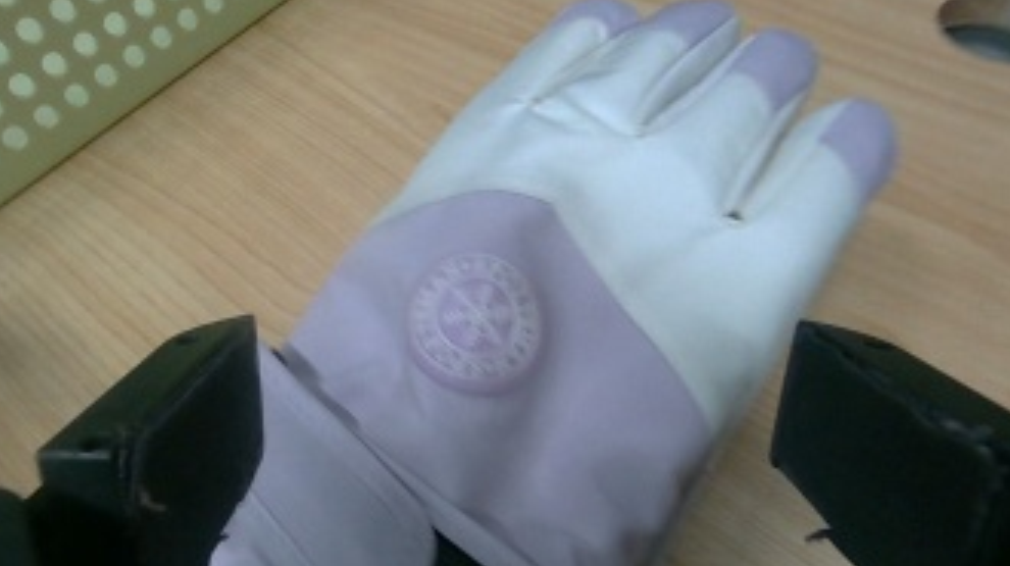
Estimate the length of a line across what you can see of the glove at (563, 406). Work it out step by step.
Real span ≈ 9.2 cm
Edges: (334, 273), (693, 482)
Span in the image = √((693 - 334)² + (482 - 273)²) = 415 px
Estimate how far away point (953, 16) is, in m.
0.276
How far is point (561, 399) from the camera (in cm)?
13.5
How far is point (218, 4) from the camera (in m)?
0.300
